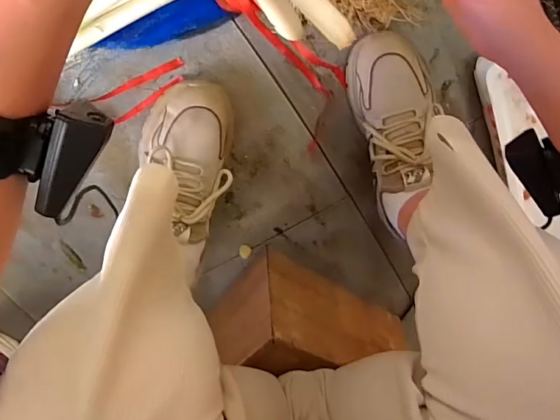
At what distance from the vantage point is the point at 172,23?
0.486m

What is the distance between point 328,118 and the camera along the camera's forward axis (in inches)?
22.91

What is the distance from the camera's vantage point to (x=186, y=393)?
0.258 metres

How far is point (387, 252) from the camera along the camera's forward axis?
0.718 m

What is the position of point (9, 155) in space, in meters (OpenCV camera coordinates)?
(-0.148, -0.028, 0.215)

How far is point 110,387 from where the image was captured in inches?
8.66

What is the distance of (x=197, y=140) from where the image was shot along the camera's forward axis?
51.9 centimetres

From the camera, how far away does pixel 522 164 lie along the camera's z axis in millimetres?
317

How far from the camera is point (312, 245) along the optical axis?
0.680 metres

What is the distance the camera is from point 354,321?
0.670 meters

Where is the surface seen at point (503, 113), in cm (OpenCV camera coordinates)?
(30.1, -12.2, 54.2)

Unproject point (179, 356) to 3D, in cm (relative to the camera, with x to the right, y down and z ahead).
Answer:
(-6.4, 9.8, 28.4)
